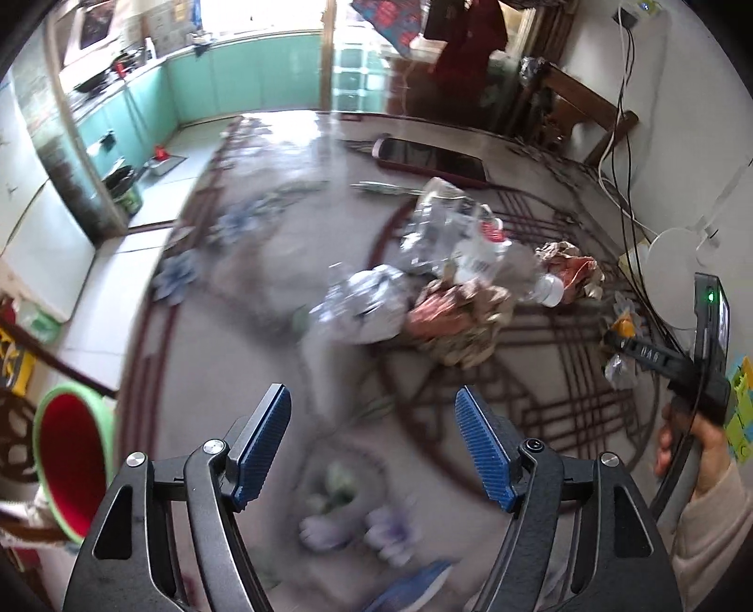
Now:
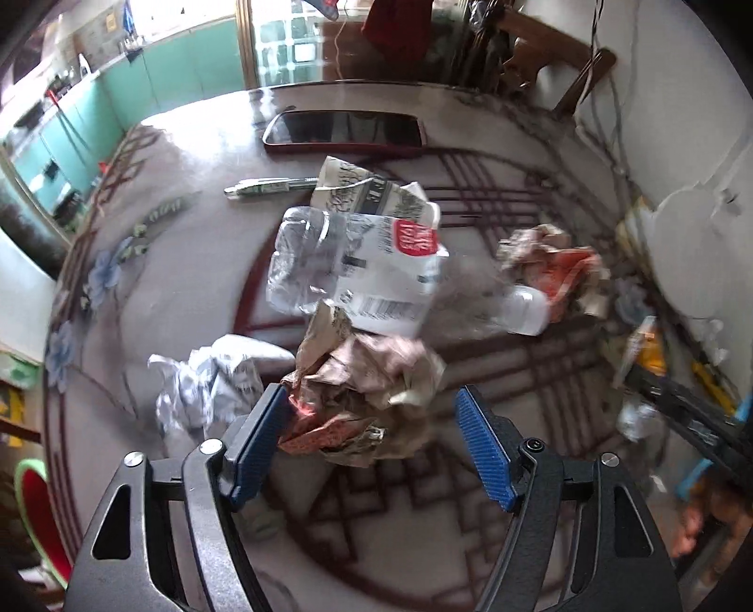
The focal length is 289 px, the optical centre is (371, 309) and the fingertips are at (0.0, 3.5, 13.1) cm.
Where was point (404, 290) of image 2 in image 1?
[488, 257]
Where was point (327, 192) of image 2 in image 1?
[439, 199]
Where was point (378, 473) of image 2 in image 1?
[461, 374]
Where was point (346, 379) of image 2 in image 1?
[472, 296]
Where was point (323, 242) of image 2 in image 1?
[449, 223]
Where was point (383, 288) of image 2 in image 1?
[478, 253]
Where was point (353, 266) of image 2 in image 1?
[464, 238]
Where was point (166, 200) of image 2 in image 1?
[296, 180]
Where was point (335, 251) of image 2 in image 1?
[453, 229]
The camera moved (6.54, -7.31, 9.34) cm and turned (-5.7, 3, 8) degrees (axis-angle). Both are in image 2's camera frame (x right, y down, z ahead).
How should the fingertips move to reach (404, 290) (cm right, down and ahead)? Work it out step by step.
Match in image 1: (488, 257)
Lens distortion: too large to triangulate
Depth by eye: about 14.3 cm
Right of the camera = (x - centre x) * depth / focal length = (404 - 371) * 14.3 / 289 = 1.6 cm
Down from the camera = (y - centre y) * depth / focal length = (290 - 309) * 14.3 / 289 = -0.9 cm
From the fingertips = (right, down, depth) - fingertips = (1.6, -0.9, 14.3) - (0.0, 3.5, 13.1) = (1.6, -4.4, 1.2) cm
Between the fingers? no
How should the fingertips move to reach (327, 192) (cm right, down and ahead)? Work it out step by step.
Match in image 1: (439, 199)
Lens distortion: too large to triangulate
Depth by eye: about 16.8 cm
Right of the camera: about -2.7 cm
Down from the camera: about -7.3 cm
From the fingertips = (right, down, depth) - fingertips = (-2.7, -7.3, 16.8) - (0.0, 3.5, 13.1) = (-2.7, -10.8, 3.7) cm
Between the fingers? no
